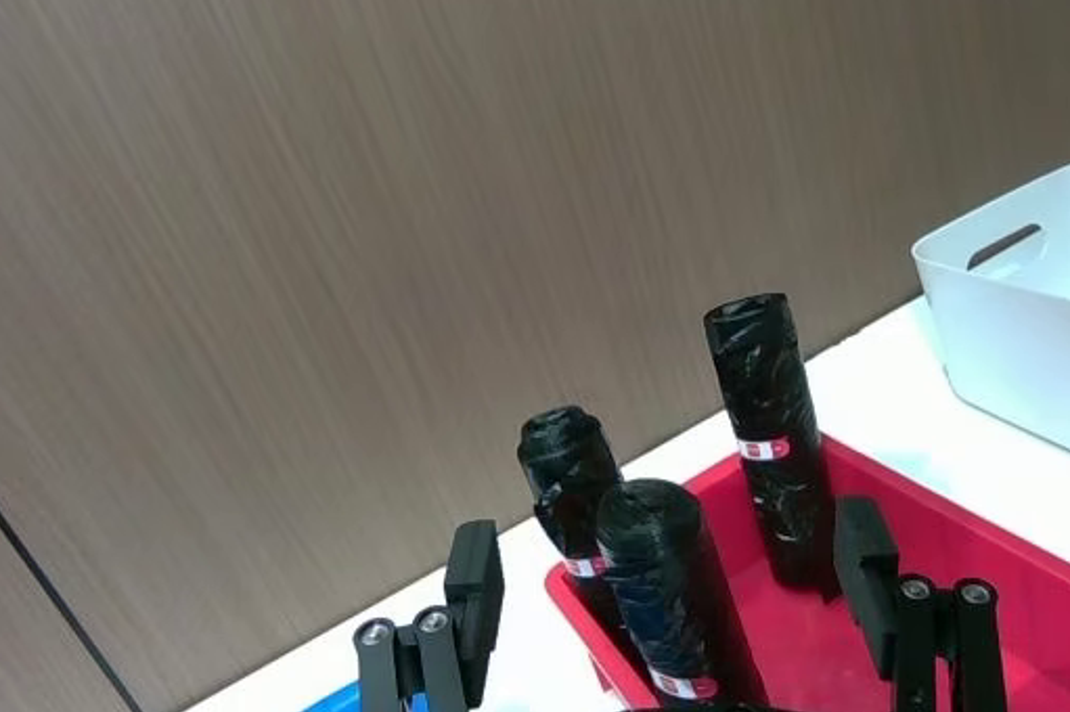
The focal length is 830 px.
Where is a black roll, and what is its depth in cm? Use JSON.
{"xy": [664, 570], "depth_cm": 28.7}
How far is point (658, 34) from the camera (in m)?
0.58
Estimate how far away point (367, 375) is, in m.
0.53
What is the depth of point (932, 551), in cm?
40.3
